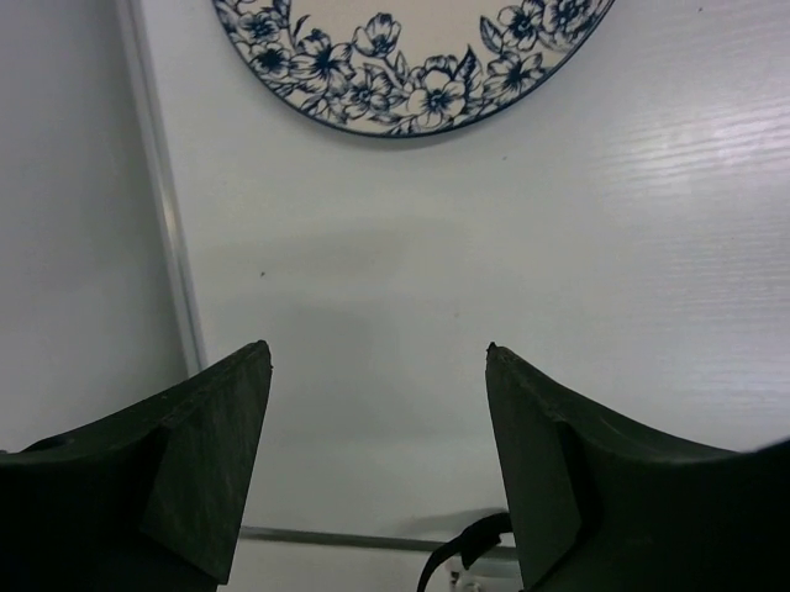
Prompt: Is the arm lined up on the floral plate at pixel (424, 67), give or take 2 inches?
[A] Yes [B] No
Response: [A] Yes

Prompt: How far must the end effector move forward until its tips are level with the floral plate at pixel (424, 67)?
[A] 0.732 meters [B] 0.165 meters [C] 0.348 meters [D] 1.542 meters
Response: [B] 0.165 meters

